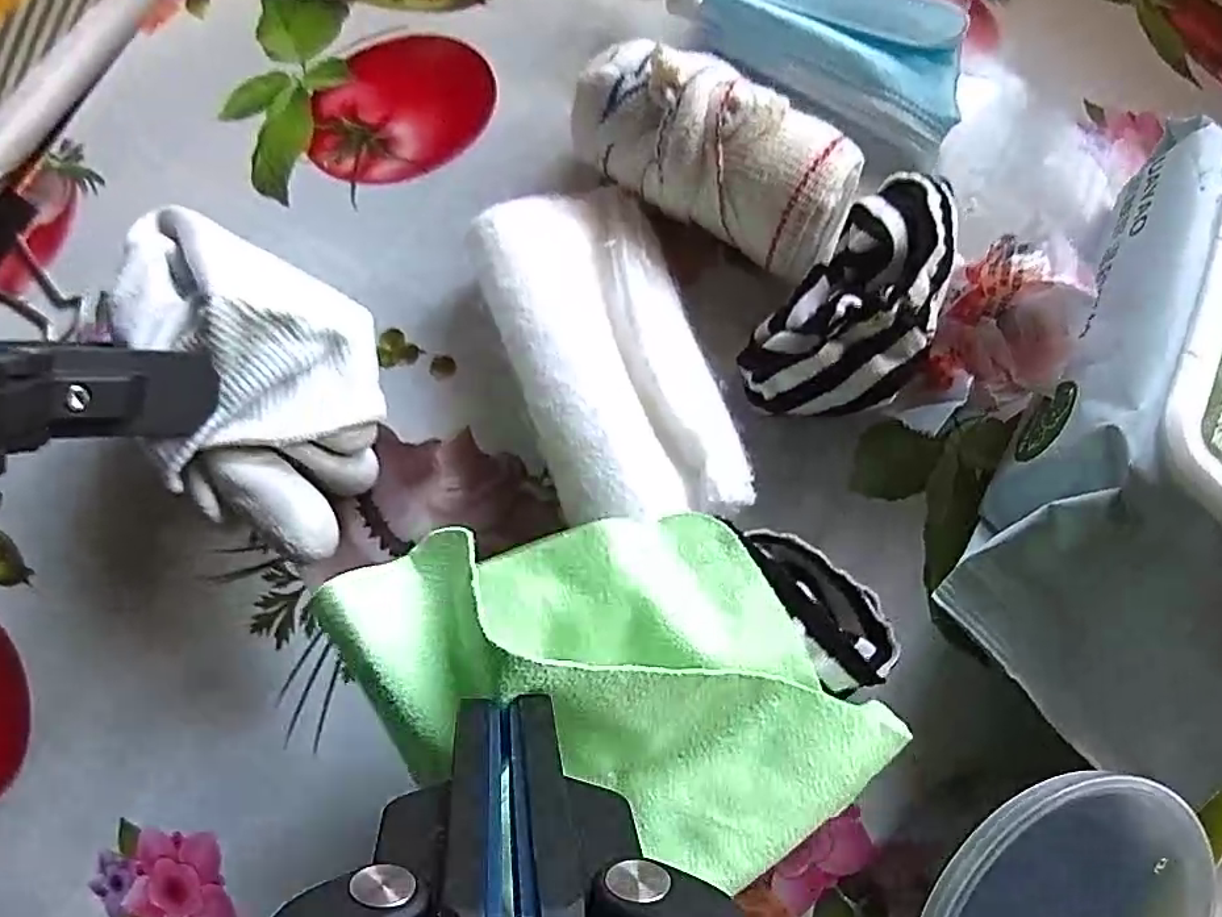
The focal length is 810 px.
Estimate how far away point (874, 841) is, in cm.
17.2
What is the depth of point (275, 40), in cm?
26.7
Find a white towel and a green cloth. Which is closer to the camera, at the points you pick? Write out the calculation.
White towel: at (634, 428), depth ~ 18.3 cm
Green cloth: at (657, 712), depth ~ 12.4 cm
Comparison: 12.4 < 18.3
Answer: green cloth
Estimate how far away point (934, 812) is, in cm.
17.0
